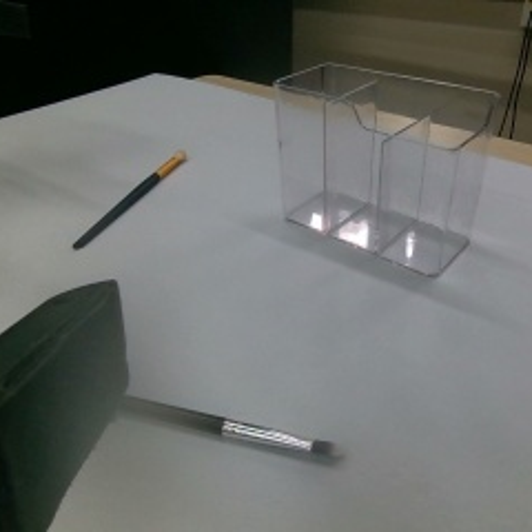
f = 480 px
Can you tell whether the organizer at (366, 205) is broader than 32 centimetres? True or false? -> false
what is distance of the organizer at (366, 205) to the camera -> 30.0 centimetres
